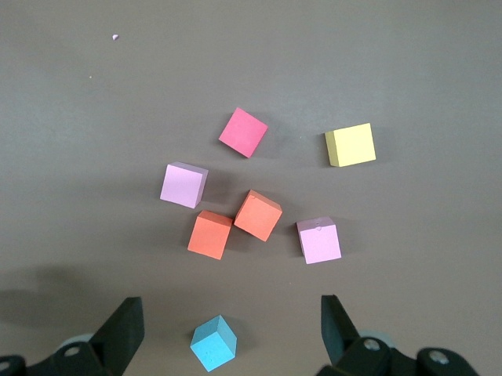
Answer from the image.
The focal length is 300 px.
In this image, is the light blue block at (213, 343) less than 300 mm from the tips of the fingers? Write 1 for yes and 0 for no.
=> 0
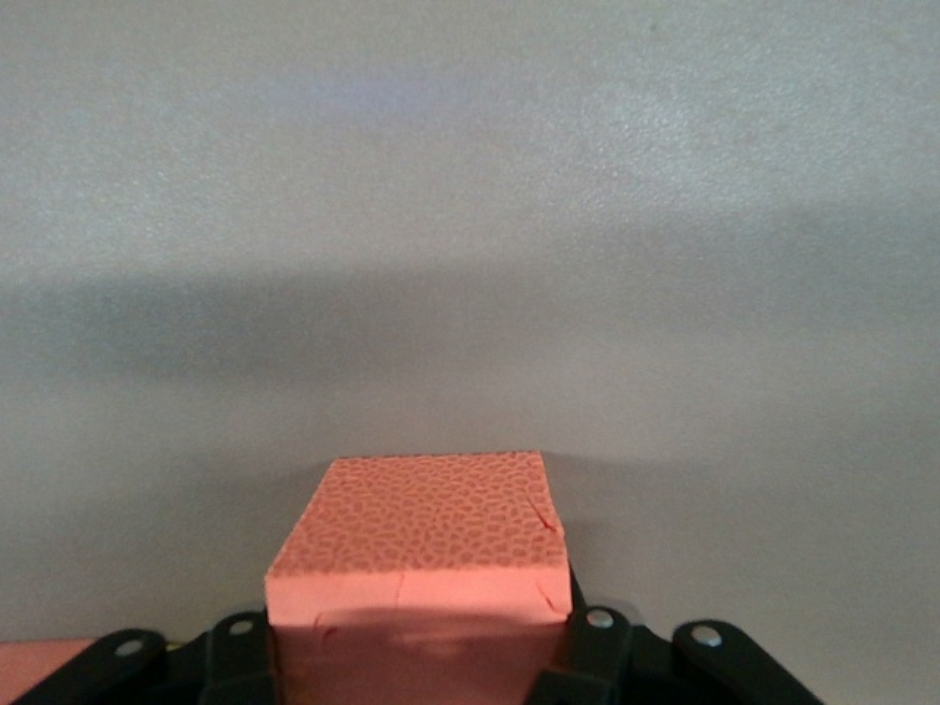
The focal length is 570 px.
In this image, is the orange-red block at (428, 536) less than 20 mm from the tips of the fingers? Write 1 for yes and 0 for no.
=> 0
